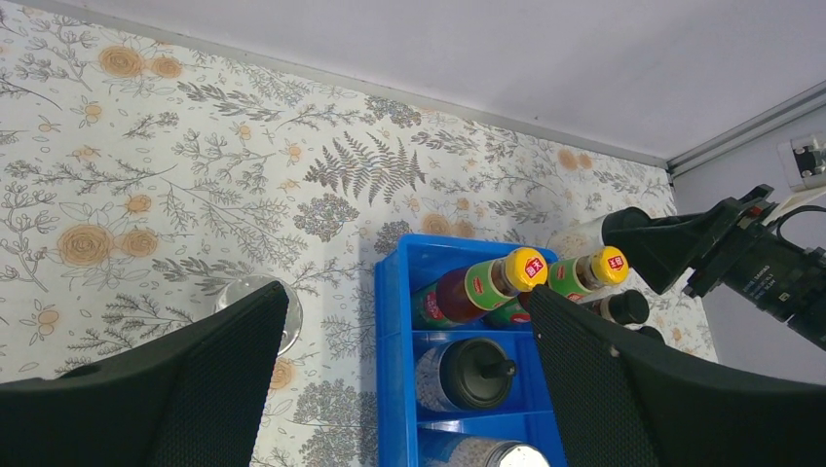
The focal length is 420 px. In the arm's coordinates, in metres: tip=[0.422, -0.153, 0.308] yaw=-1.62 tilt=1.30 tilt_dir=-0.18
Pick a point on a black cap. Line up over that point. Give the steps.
Black cap: pixel (477, 370)
Spot straight below the gripper: (279, 366)
Gap right in the picture ≈ 0.145 m
Gap up in the picture ≈ -0.006 m
Picture right, in the arm's axes = (cos(yaw), sin(yaw)) = (cos(-1.62), sin(-1.62)) = (-0.049, -0.999)
Picture up, in the arm's axes = (-sin(yaw), cos(yaw)) = (0.999, -0.049)
Move = gap right × picture right + gap up × picture up = 0.145 × (-0.049, -0.999) + (-0.006) × (0.999, -0.049) = (-0.013, -0.145) m
New position = tip + move = (0.422, -0.153) + (-0.013, -0.145) = (0.409, -0.298) m
Distance to move = √((-0.013)² + (-0.145)²) = 0.146 m
Lined up before moving (within 0.02 m)? 0.146 ≥ 0.02, so no
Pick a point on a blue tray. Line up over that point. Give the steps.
Blue tray: pixel (429, 255)
Spot straight below the gripper: (279, 366)
Gap right in the picture ≈ 0.129 m
Gap up in the picture ≈ 0.113 m
Picture right, in the arm's axes = (cos(yaw), sin(yaw)) = (cos(-1.62), sin(-1.62)) = (-0.049, -0.999)
Picture up, in the arm's axes = (-sin(yaw), cos(yaw)) = (0.999, -0.049)
Move = gap right × picture right + gap up × picture up = 0.129 × (-0.049, -0.999) + 0.113 × (0.999, -0.049) = (0.107, -0.134) m
New position = tip + move = (0.422, -0.153) + (0.107, -0.134) = (0.529, -0.287) m
Distance to move = √(0.107² + (-0.134)²) = 0.171 m
Lined up before moving (within 0.02 m)? 0.171 ≥ 0.02, so no
